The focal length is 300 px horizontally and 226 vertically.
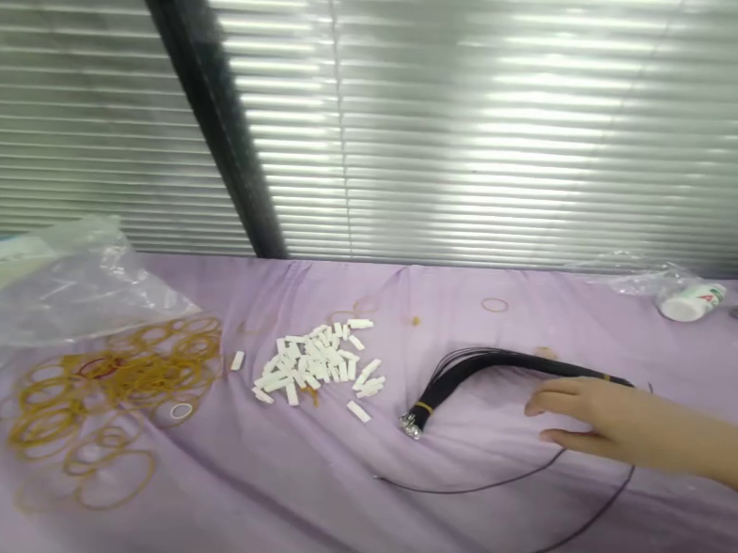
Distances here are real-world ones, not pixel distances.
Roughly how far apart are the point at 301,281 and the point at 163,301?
0.20 meters

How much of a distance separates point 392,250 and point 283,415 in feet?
1.34

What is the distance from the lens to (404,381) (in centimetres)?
34.6

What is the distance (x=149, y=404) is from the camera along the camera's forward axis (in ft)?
1.12

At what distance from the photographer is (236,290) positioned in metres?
0.52

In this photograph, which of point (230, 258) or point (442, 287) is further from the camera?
point (230, 258)

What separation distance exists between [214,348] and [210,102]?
416 mm

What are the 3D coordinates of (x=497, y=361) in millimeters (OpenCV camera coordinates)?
(154, 135, 329)

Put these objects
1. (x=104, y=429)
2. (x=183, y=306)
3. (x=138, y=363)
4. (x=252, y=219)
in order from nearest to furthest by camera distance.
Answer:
(x=104, y=429)
(x=138, y=363)
(x=183, y=306)
(x=252, y=219)

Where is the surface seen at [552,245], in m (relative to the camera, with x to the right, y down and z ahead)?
(0.349, -0.078, 0.533)

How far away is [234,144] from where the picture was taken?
46.2 centimetres

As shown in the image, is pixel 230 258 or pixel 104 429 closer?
pixel 104 429

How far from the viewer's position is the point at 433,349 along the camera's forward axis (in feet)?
1.29

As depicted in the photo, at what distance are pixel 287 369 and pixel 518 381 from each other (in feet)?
0.94

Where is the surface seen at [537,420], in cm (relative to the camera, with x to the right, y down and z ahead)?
(18.4, 20.9, 28.9)

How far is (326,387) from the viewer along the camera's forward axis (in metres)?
0.34

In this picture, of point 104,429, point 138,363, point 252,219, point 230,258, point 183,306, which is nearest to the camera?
point 104,429

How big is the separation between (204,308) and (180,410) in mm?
201

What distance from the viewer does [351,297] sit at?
495mm

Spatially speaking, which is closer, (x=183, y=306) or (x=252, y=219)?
(x=183, y=306)

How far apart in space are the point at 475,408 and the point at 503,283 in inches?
12.14

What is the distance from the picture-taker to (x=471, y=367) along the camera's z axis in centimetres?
32.6

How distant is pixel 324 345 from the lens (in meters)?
0.40
